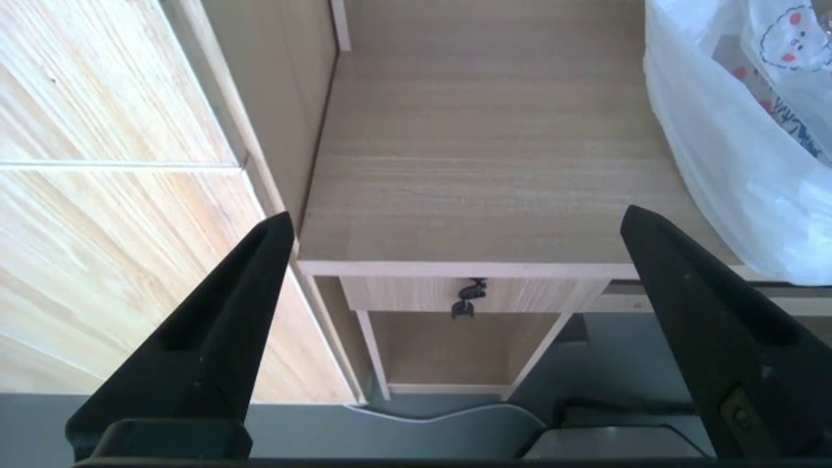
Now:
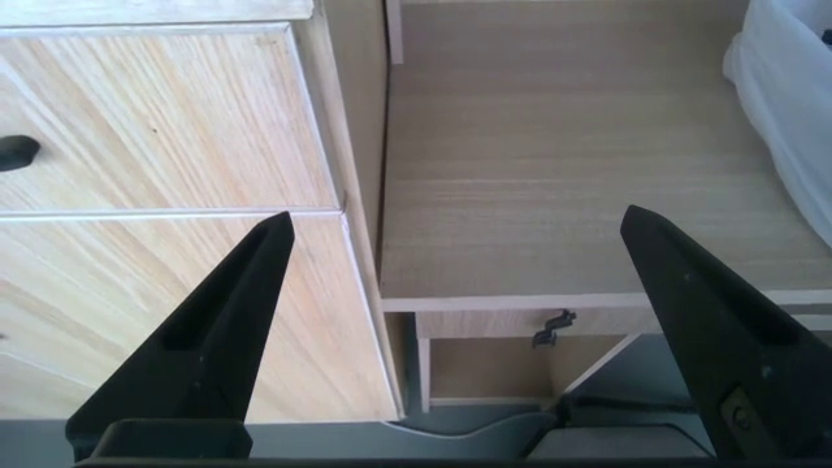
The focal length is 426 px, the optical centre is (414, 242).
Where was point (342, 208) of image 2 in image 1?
[242, 165]
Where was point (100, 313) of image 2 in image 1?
[42, 272]
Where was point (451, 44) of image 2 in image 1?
[399, 35]
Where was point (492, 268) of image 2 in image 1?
[405, 236]
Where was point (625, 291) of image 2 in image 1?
[527, 260]
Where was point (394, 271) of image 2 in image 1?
[314, 236]
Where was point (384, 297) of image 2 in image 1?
[301, 258]
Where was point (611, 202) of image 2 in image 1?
[527, 180]
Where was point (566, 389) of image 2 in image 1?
[517, 377]
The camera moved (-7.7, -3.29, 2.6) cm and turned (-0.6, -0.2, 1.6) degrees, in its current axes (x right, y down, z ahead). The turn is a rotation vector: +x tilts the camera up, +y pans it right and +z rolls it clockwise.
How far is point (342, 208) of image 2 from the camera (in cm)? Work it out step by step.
In image 1: (242, 165)
Lens distortion: small
With the camera's turn undone = (242, 165) rotated by (0.6, 0.2, -1.6) degrees = (241, 165)
Shift in x = 241 − 342 = -101 px
Pixels from centre = 241 − 414 = -173 px
Depth = (focal length × move right − pixels from centre × move ahead) / shift = (426 × (-7.7) − (-173) × 2.6) / (-101) = (-3280.2 − (-449.8)) / (-101) = -2830.4 / (-101) = 28.0 cm
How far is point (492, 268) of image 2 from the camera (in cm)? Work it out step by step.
In image 1: (405, 236)
Lens distortion: small
With the camera's turn undone = (405, 236) rotated by (0.6, 0.2, -1.6) degrees = (406, 232)
Shift in x = 406 − 492 = -86 px
Pixels from centre = 406 − 414 = -8 px
Depth = (focal length × move right − pixels from centre × move ahead) / shift = (426 × (-7.7) − (-8) × 2.6) / (-86) = (-3280.2 − (-20.8)) / (-86) = -3259.4 / (-86) = 37.9 cm
